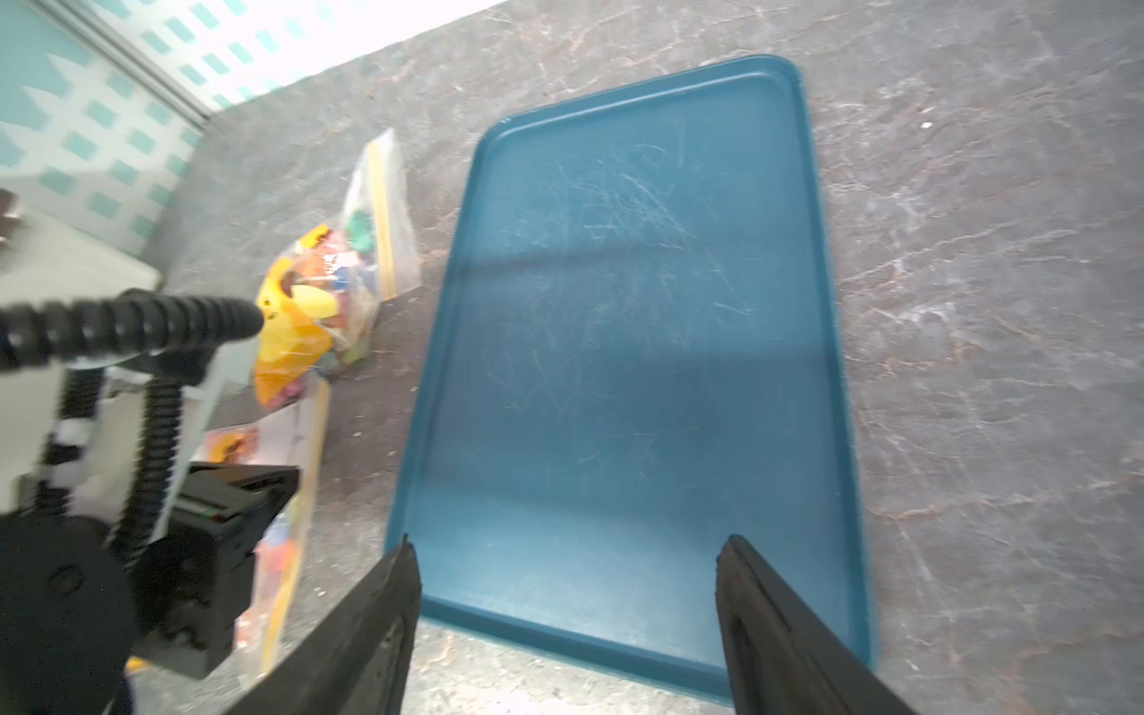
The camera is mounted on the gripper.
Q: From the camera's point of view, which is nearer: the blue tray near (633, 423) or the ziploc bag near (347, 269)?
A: The blue tray is the nearer one.
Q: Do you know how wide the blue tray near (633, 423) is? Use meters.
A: Something like 0.281m.
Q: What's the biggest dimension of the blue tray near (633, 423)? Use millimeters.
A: About 404mm, I think.
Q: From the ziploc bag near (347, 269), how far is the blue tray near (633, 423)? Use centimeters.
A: About 25.2cm apart.
